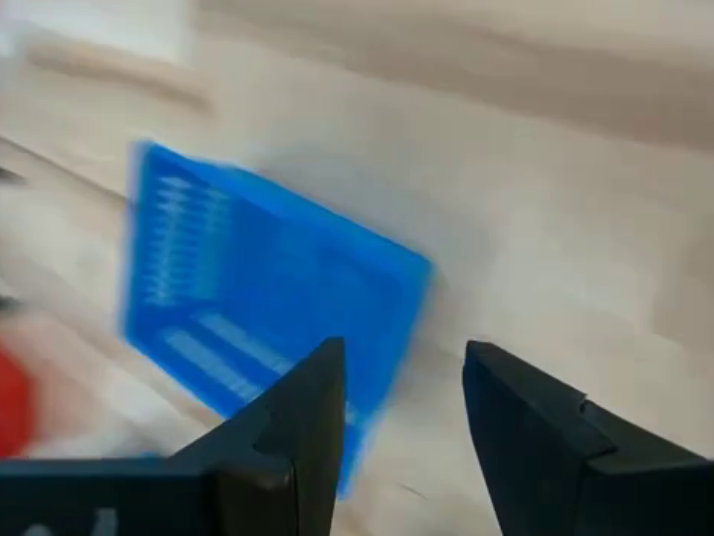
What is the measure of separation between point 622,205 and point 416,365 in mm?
120

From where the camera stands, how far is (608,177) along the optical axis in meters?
0.185

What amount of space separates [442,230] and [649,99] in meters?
0.094

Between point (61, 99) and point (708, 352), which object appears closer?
point (708, 352)

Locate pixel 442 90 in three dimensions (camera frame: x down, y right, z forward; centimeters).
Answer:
(-7.7, 3.7, 21.1)

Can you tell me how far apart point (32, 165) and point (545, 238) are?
1.299 feet

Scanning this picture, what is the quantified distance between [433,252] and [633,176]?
87mm

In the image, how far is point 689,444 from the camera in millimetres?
188

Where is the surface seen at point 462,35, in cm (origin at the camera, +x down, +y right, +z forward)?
(-9.6, 4.4, 20.2)

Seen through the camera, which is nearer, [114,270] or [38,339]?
[114,270]

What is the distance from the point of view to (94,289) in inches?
15.23

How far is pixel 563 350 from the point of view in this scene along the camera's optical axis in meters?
0.207

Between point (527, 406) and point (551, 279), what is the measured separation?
142 millimetres

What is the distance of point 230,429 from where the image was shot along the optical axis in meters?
0.065

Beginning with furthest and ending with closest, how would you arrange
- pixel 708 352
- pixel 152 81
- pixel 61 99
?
1. pixel 61 99
2. pixel 152 81
3. pixel 708 352

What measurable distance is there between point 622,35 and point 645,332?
11.1 cm

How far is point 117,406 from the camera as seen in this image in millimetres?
406

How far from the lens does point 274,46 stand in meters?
0.251

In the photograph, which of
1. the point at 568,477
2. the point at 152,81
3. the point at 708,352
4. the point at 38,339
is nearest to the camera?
the point at 568,477

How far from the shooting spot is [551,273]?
203 mm

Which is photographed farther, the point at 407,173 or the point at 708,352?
the point at 407,173

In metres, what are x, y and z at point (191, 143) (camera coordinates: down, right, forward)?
(-0.075, -0.099, 0.297)

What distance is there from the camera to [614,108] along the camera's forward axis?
0.588 feet
